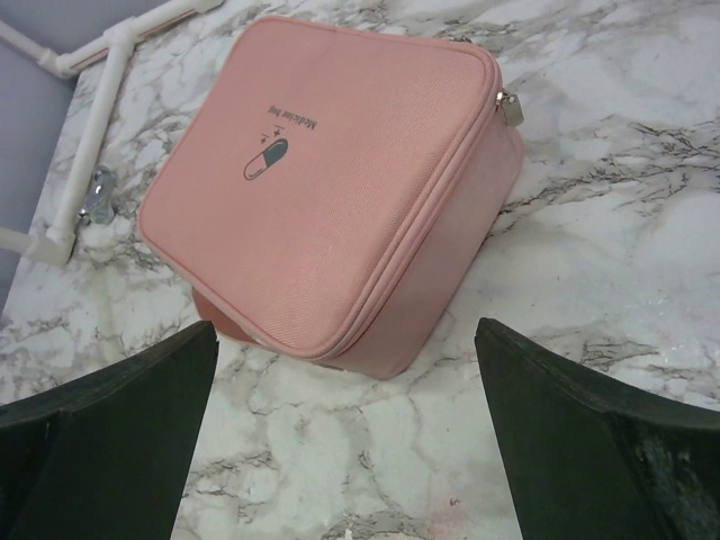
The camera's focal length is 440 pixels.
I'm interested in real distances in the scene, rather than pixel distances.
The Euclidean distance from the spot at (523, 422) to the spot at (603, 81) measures 0.309 meters.
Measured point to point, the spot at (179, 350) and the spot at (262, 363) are 0.281 meters apart.
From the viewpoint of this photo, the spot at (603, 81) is 0.319 meters away.
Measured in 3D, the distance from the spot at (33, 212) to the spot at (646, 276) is 0.873 meters.
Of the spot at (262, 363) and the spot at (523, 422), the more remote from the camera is the spot at (262, 363).
